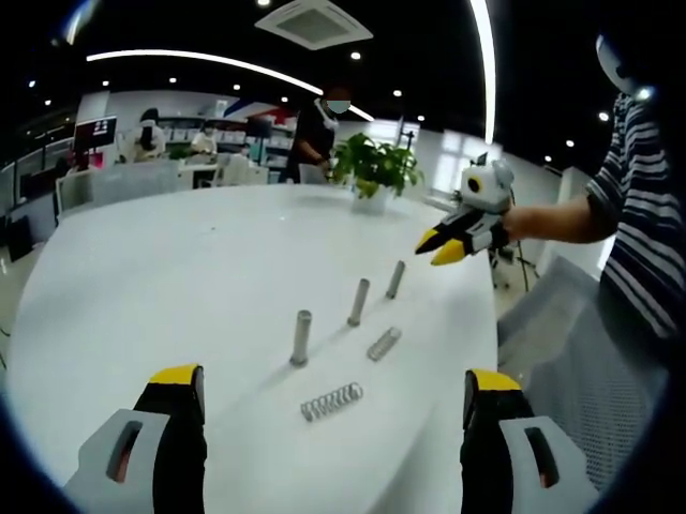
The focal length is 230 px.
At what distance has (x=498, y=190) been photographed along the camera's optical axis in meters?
0.250

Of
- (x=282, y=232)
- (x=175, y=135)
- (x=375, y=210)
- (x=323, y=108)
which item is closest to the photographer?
(x=282, y=232)

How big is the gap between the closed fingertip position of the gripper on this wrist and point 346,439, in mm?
74

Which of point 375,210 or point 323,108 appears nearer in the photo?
point 375,210

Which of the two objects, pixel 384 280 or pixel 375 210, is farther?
pixel 375 210

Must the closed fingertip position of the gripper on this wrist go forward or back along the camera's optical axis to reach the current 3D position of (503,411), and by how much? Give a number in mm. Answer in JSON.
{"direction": "back", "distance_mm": 59}

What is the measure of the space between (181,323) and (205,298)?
5.4 centimetres

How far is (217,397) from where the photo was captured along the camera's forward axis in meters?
0.139

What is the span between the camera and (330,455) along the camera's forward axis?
118 millimetres

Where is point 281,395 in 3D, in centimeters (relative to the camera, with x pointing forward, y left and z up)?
(15.9, 4.8, -10.7)

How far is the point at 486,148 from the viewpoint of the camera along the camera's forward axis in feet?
10.961

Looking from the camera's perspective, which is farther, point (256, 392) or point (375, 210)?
point (375, 210)

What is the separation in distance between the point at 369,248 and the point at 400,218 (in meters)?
0.495

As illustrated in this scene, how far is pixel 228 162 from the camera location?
225.6 cm

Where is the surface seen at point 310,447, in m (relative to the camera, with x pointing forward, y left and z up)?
(0.122, 0.021, -0.129)

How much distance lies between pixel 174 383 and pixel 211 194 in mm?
952

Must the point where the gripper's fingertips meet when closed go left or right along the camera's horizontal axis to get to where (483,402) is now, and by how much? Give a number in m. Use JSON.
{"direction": "right", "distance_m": 0.055}

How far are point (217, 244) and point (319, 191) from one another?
38.40 inches

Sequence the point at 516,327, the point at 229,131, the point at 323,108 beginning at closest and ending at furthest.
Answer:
the point at 516,327
the point at 323,108
the point at 229,131

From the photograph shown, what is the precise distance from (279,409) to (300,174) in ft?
4.994

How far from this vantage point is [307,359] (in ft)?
0.666

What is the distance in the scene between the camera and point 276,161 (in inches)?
161.71

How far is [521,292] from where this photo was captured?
96.62 inches

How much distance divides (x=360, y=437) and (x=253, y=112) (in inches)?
215.26

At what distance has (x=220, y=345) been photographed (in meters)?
0.191

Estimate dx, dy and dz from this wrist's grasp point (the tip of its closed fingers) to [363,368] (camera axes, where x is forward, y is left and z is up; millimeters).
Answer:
(88, -20, -42)

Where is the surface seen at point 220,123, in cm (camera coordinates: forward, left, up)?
(349.8, 244.5, 289.5)
